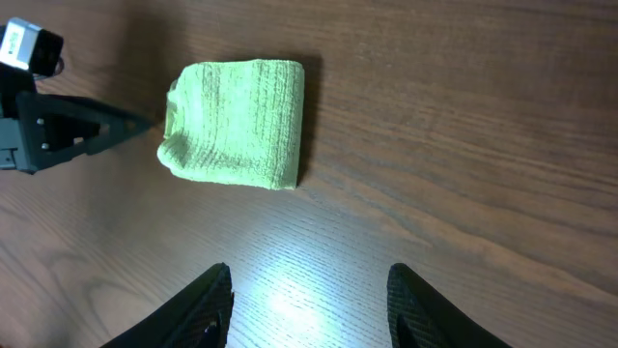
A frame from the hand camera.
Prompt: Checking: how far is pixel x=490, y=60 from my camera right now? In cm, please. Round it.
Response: 25 centimetres

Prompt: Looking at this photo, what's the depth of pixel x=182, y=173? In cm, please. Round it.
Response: 31 centimetres

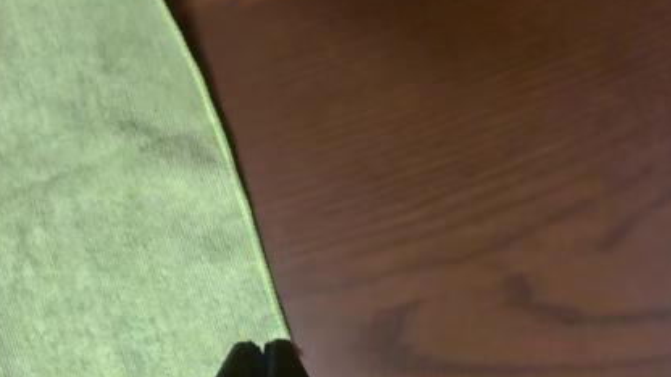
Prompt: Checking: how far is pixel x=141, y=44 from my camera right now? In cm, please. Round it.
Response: 28 centimetres

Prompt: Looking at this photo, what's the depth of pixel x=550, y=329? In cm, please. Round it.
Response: 29 centimetres

